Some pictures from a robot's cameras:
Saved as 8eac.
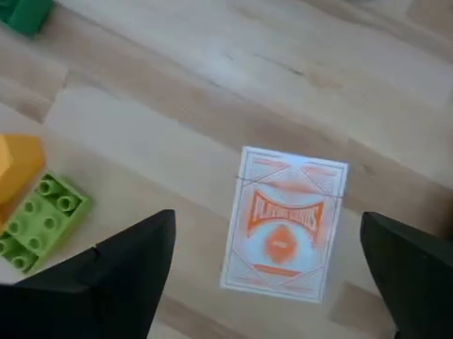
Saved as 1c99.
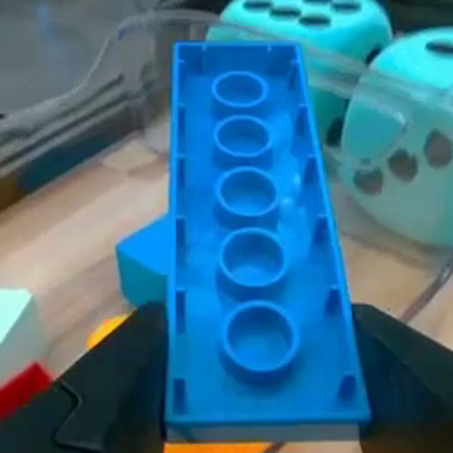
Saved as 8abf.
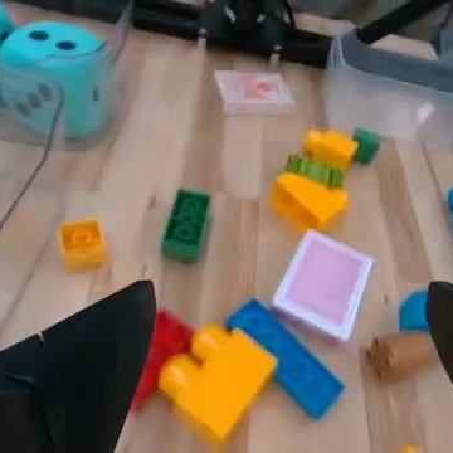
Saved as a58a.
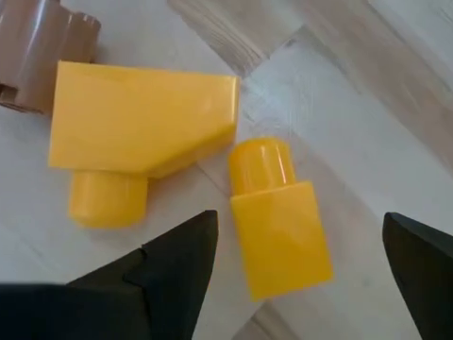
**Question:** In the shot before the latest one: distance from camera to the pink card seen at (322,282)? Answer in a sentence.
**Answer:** The pink card seen at (322,282) has a depth from the camera of 34.7 centimetres.

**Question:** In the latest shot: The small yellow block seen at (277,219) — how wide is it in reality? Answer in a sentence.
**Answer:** The width of the small yellow block seen at (277,219) is 3.1 centimetres.

